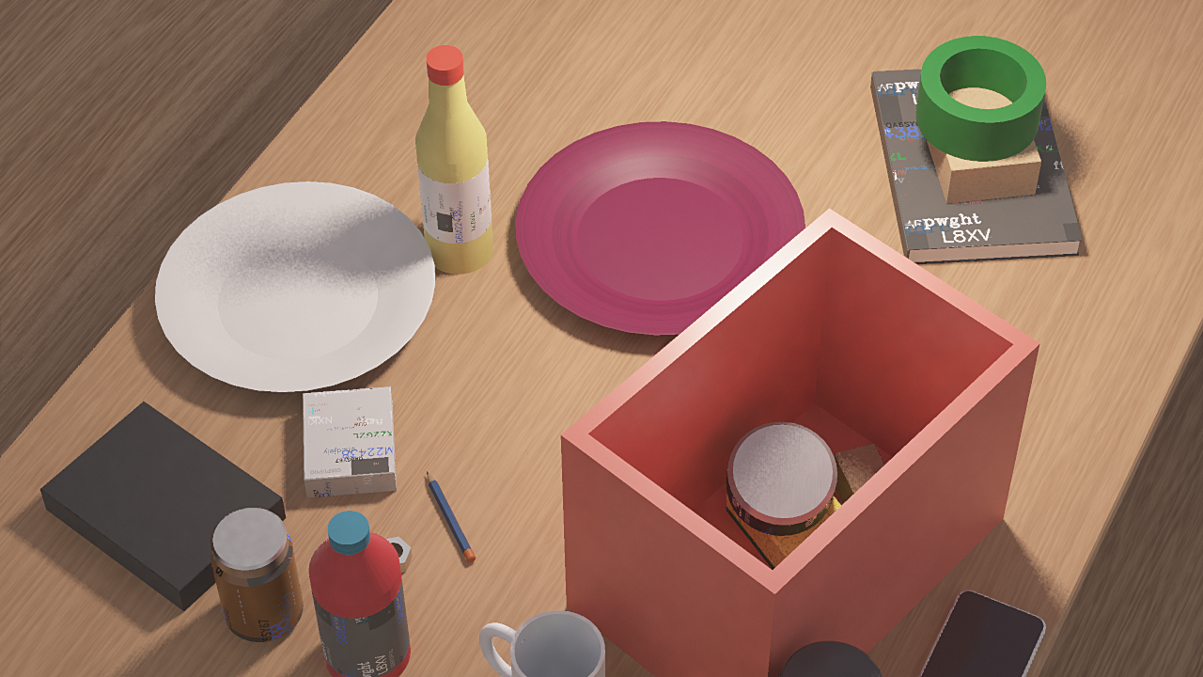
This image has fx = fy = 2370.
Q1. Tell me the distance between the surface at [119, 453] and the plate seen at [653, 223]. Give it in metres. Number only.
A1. 0.52

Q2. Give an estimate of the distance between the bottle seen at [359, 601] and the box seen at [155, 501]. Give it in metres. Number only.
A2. 0.25

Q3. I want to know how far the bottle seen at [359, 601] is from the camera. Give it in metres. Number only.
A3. 1.72

